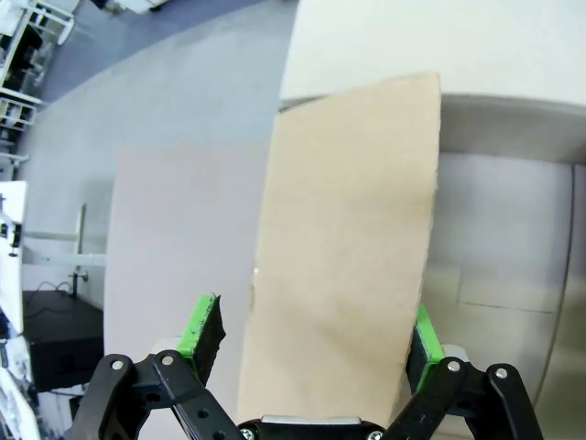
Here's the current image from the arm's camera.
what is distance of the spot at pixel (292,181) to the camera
204mm
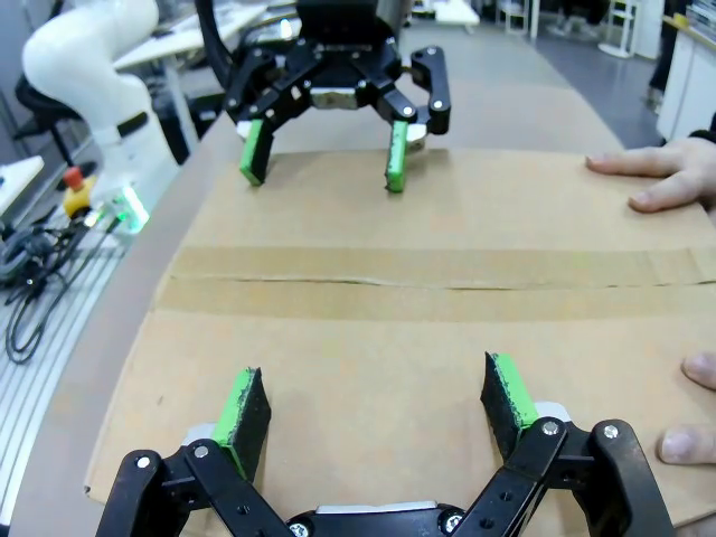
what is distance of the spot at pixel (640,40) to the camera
2936mm
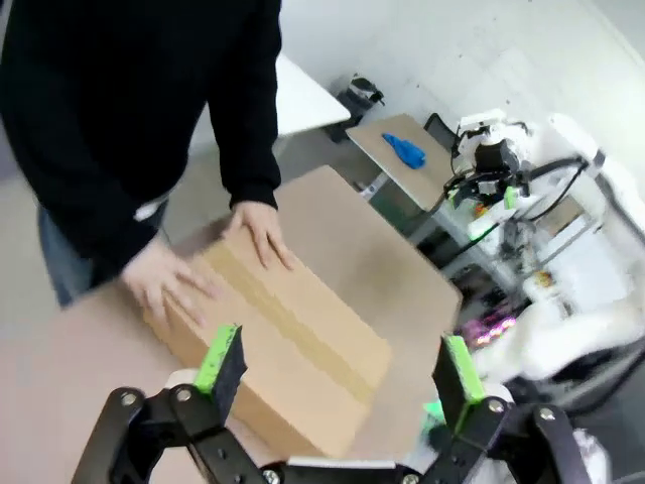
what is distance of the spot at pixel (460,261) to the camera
1844mm
